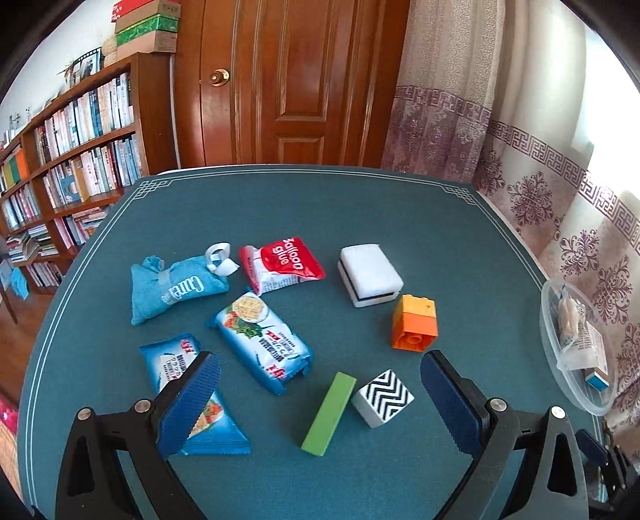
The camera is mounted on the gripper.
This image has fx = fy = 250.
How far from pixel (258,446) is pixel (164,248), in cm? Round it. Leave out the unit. 26
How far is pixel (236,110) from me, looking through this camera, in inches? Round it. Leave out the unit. 28
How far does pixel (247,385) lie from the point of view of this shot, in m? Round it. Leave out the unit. 0.18
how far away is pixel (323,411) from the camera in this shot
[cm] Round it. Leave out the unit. 14
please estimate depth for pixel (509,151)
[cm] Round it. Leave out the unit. 37
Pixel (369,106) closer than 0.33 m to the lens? no
